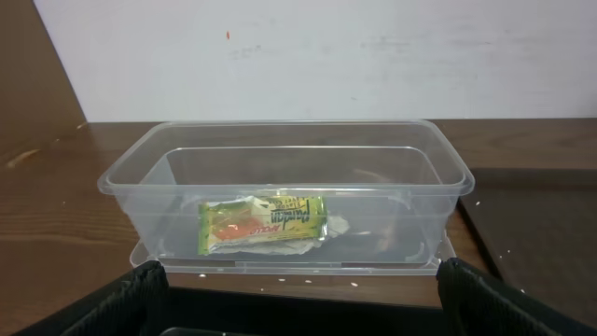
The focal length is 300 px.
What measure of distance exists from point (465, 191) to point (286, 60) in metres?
0.431

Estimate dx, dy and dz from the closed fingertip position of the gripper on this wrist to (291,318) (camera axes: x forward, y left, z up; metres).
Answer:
(0.140, 0.006, -0.083)

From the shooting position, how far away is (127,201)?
26.3cm

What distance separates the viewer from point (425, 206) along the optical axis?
0.816 ft

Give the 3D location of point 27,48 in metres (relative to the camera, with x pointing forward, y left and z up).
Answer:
(0.554, 0.504, 0.223)

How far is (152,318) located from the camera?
0.087 m

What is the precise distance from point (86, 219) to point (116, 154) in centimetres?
18.6

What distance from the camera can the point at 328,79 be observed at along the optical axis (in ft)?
1.910

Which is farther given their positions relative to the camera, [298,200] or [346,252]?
[346,252]

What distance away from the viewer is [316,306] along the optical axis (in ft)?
0.745

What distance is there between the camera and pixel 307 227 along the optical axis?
0.923 ft

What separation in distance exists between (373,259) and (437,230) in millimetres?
67

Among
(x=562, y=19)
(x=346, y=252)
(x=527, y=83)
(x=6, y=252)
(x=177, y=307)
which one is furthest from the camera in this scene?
(x=527, y=83)

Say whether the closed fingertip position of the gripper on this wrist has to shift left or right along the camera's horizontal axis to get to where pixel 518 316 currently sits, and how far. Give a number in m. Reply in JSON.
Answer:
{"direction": "right", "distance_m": 0.046}

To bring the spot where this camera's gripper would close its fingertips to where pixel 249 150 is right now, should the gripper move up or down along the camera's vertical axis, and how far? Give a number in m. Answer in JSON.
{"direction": "up", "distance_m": 0.056}

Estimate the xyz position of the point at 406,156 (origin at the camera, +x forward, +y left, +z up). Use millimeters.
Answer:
(359, -125, 15)

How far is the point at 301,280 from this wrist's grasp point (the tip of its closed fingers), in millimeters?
209

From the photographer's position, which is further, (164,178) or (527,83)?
(527,83)

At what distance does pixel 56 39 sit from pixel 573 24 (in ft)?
3.074

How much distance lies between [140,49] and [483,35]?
631 millimetres

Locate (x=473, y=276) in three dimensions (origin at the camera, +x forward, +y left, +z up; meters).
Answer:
(0.079, -0.045, -0.028)

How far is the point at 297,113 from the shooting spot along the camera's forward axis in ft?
2.043

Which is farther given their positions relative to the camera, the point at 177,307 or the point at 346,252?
the point at 346,252

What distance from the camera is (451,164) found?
268 mm

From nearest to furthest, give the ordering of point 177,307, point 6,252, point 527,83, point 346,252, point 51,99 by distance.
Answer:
1. point 177,307
2. point 346,252
3. point 6,252
4. point 527,83
5. point 51,99

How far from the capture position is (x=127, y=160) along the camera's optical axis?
0.292 m

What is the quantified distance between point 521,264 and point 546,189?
0.507ft
